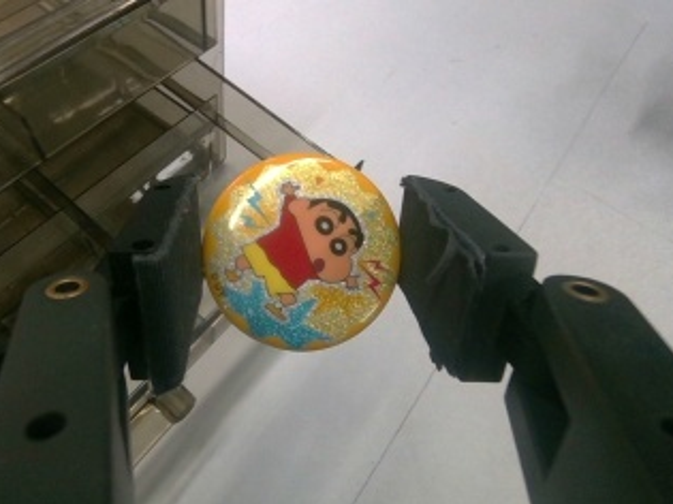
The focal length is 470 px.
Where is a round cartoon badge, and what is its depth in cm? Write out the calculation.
Pixel: (302, 253)
Endpoints: (301, 154), (301, 349)
Size in the image = 349 - 154 = 195 px
Real size ≈ 3.9 cm
Distance from the camera = focal length * real size / size in the image = 470 * 3.9 / 195 = 9.4 cm
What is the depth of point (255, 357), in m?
0.19
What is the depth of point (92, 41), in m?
0.14
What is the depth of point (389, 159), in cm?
24.9
